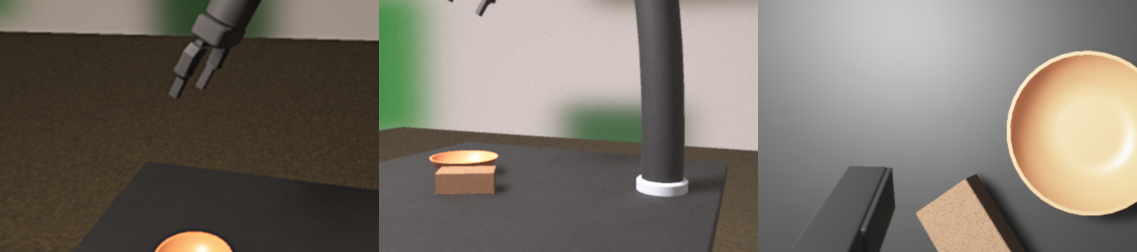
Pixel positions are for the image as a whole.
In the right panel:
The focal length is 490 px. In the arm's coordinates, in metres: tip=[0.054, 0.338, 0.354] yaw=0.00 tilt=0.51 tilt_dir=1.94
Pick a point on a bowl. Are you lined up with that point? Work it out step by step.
Bowl: pixel (1089, 133)
Where the gripper would land: (1091, 136)
Offset right in the image ≈ -0.003 m
Offset up in the image ≈ 0.003 m
Image right, in the arm's axes = (cos(yaw), sin(yaw)) = (cos(0.00), sin(0.00)) = (1.000, 0.000)
Image up, in the arm's axes = (-sin(yaw), cos(yaw)) = (0.000, 1.000)
Move = offset right × image right + offset up × image up = -0.003 × (1.000, 0.000) + 0.003 × (0.000, 1.000) = (-0.003, 0.003) m
Goal = tip + move = (0.054, 0.338) + (-0.003, 0.003) = (0.051, 0.341) m
Distance to move = √((-0.003)² + 0.003²) = 0.004 m
Lined up (within 0.02 m)? 0.004 < 0.02, so yes
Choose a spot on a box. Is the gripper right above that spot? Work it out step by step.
Box: pixel (976, 243)
Where the gripper would land: (1091, 136)
Offset right in the image ≈ -0.095 m
Offset up in the image ≈ -0.091 m
Image right, in the arm's axes = (cos(yaw), sin(yaw)) = (cos(0.00), sin(0.00)) = (1.000, 0.000)
Image up, in the arm's axes = (-sin(yaw), cos(yaw)) = (0.000, 1.000)
Move = offset right × image right + offset up × image up = -0.095 × (1.000, 0.000) + (-0.091) × (0.000, 1.000) = (-0.095, -0.091) m
Goal = tip + move = (0.054, 0.338) + (-0.095, -0.091) = (-0.041, 0.247) m
Distance to move = √((-0.095)² + (-0.091)²) = 0.132 m
Lined up (within 0.02 m)? 0.132 ≥ 0.02, so no
